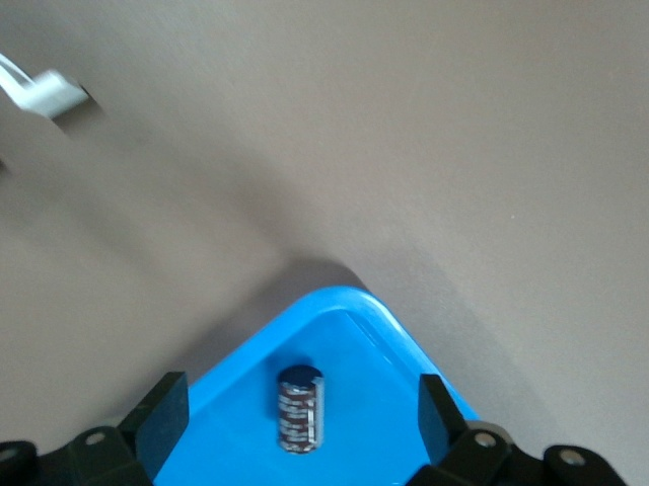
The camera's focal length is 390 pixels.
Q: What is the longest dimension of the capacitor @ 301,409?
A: The real-world length of the capacitor @ 301,409 comes to approximately 5.3 cm.
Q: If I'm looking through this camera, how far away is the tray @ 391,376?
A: The distance between the lens and the tray @ 391,376 is 26.9 cm.
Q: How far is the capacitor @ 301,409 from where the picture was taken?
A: In this image, the depth of the capacitor @ 301,409 is roughly 23.4 cm.
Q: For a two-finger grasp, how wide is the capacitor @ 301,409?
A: The estimated width of the capacitor @ 301,409 is 2.7 cm.
